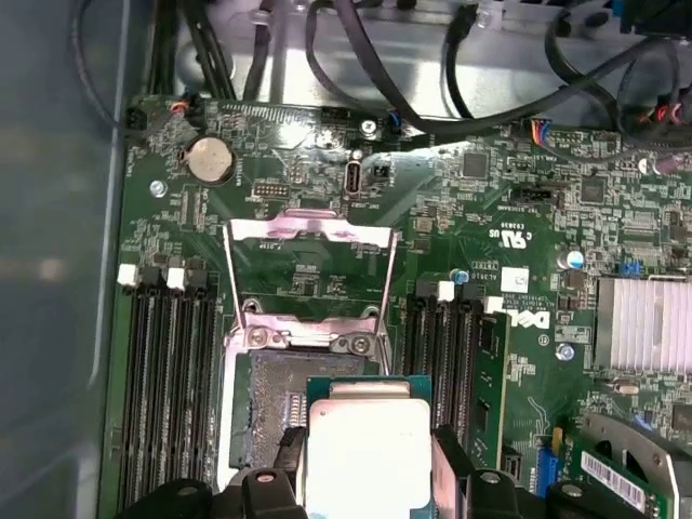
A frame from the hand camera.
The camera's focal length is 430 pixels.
Question: distance from camera to the point at x=587, y=478?
Answer: 16.8 cm.

Question: please estimate depth for the socket at x=270, y=394
Answer: 19.2 cm.

Question: Where in the image can you see the cpu?
Answer: x=366, y=452

Question: Let me know the depth of the point at x=214, y=362.
Answer: 19.5 cm.

